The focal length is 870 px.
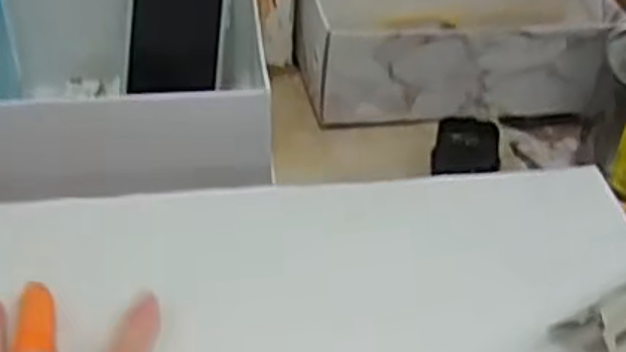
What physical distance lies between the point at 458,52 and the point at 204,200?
258mm

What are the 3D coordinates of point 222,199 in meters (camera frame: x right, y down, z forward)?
(-0.057, 0.015, 0.558)

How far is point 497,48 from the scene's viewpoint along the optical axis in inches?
29.36

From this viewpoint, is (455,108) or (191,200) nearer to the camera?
(191,200)

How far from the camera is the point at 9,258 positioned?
0.536 meters

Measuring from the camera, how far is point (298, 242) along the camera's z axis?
1.853ft

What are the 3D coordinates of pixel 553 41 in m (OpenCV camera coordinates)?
(0.206, -0.116, 0.739)

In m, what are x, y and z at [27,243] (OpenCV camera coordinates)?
(-0.174, 0.041, 0.540)

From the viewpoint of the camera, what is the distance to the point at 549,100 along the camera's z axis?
2.455ft

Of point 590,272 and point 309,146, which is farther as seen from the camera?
point 309,146

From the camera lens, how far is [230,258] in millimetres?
554

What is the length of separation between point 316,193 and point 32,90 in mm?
314

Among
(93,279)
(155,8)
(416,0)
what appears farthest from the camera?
(416,0)

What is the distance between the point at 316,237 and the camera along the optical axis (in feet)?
1.857

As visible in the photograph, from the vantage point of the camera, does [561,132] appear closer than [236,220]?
No

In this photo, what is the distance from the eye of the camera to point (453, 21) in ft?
2.688

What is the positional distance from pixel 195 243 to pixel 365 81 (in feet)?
0.785

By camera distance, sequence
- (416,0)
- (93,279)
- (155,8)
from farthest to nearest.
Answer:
(416,0) > (155,8) > (93,279)

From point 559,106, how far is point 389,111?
5.81 inches

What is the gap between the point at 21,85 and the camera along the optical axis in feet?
2.366

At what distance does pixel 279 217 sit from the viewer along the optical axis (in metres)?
0.564

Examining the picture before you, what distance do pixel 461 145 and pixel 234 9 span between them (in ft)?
0.720

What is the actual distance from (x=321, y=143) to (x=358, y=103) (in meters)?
0.050
